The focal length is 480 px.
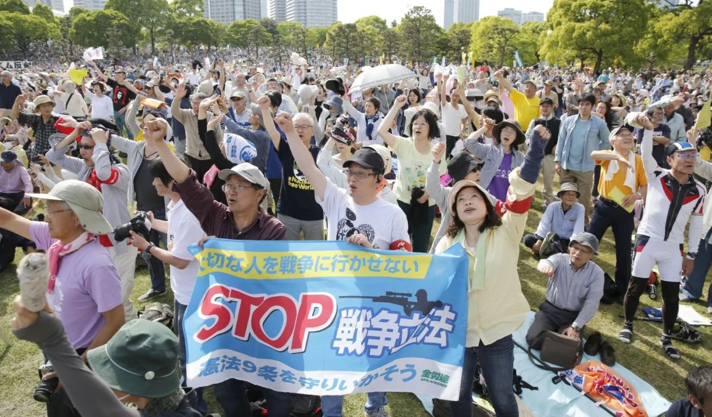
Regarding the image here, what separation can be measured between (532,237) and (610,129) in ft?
14.4

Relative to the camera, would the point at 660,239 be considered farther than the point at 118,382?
Yes

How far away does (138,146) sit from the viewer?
577cm

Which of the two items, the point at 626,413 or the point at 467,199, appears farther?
the point at 626,413

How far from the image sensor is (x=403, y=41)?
6159 centimetres

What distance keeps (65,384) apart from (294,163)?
145 inches

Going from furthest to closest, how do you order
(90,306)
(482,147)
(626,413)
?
(482,147) > (626,413) > (90,306)

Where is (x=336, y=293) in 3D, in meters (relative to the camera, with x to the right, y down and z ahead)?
(-0.13, 0.58, 3.21)

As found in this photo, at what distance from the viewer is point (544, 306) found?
534 cm

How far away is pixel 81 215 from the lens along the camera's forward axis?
287cm

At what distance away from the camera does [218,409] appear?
13.9 feet

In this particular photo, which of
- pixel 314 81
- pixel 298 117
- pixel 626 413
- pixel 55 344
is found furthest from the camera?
pixel 314 81

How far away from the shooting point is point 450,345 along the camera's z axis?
3086mm

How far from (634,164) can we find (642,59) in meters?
43.5

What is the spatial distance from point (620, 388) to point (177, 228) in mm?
4099

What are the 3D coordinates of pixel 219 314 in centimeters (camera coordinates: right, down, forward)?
(-90, 70, 313)

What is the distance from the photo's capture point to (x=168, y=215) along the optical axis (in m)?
3.92

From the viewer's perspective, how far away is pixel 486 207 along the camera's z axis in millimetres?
3184

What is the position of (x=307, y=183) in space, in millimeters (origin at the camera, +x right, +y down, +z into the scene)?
(-509, -262, 5016)

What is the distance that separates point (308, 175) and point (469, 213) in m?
1.29

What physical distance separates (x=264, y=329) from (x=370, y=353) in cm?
72

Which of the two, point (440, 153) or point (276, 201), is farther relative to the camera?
point (276, 201)
